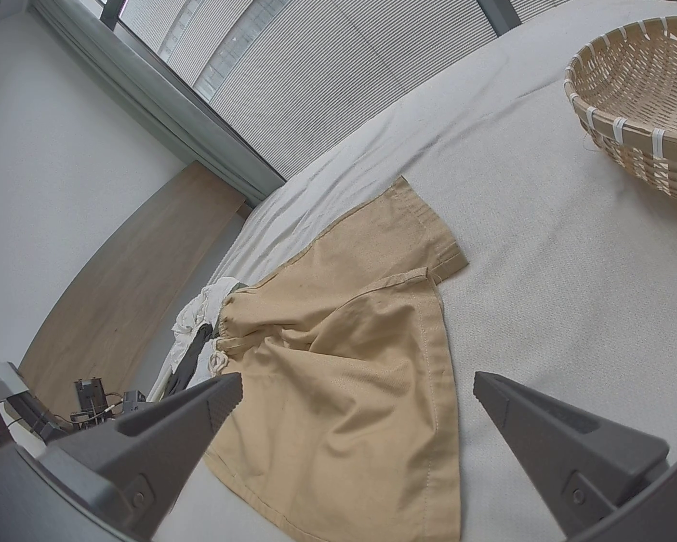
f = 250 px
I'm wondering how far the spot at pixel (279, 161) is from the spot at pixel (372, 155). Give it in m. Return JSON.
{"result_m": 0.944}
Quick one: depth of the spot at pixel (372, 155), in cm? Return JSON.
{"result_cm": 58.9}
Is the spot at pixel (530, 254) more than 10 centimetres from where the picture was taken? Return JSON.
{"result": true}
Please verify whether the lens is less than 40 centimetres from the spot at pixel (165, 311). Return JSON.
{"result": false}
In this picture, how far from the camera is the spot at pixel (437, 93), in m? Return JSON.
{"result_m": 0.583}
